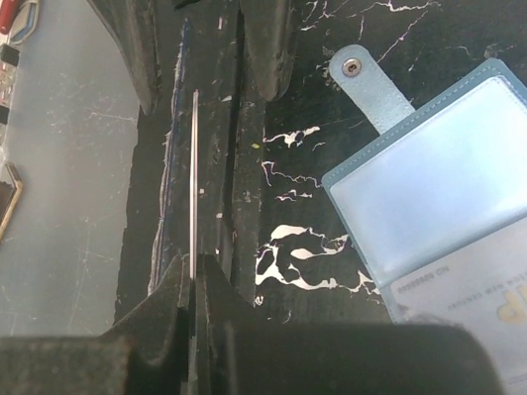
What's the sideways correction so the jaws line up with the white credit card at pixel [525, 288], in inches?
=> right by 5.1 inches
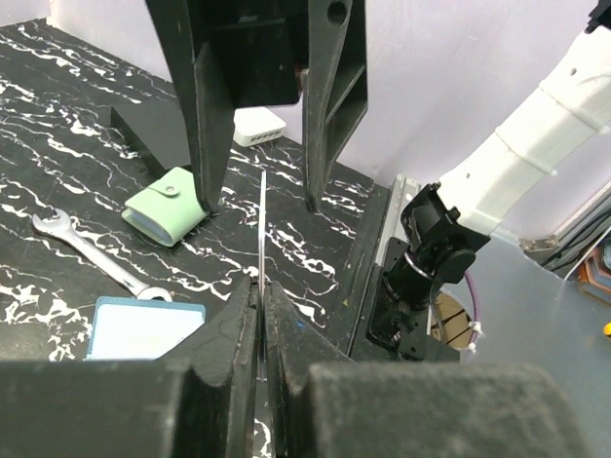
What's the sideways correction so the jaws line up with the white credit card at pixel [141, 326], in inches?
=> left by 4.4 inches
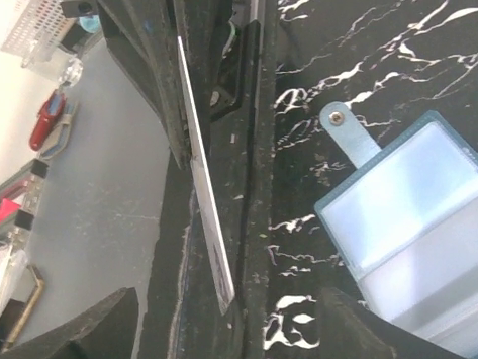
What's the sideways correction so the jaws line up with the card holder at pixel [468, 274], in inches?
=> right by 5.0 inches
